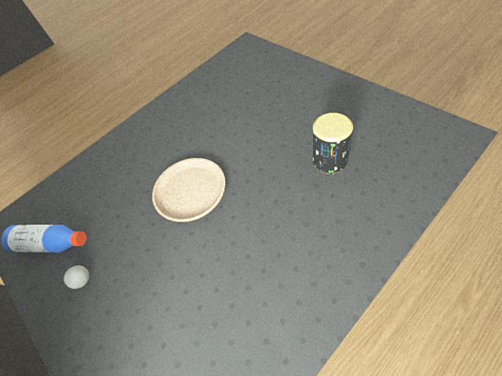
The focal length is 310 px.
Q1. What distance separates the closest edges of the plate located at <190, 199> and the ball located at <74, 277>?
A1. ~173 mm

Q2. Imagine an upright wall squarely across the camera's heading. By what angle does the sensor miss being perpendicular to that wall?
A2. ~35°

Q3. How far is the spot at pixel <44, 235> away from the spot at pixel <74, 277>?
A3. ~121 mm

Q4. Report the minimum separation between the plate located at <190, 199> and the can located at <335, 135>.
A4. ~196 mm

